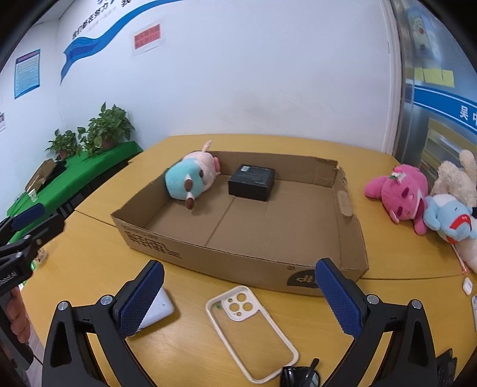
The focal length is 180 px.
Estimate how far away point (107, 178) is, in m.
1.074
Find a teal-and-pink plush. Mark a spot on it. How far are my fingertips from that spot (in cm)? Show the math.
Where the fingertips would meet: pixel (240, 256), depth ≈ 12.9 cm
Teal-and-pink plush: pixel (190, 175), depth ≈ 40.1 cm
Ahead = object depth - fingertip depth = 40.1 - 12.9 = 27.2 cm
Right of the fingertips ≈ -11.0 cm
Down from the fingertips ≈ -10.7 cm
Distance = √(ahead² + right² + down²) = √(27.2² + (-11.0)² + (-10.7)²) = 31.2 cm
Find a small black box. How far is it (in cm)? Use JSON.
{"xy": [252, 182], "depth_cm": 42.9}
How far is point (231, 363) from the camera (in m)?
0.173
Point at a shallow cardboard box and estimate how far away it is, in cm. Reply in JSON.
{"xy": [208, 256], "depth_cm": 24.4}
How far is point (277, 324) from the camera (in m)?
0.216
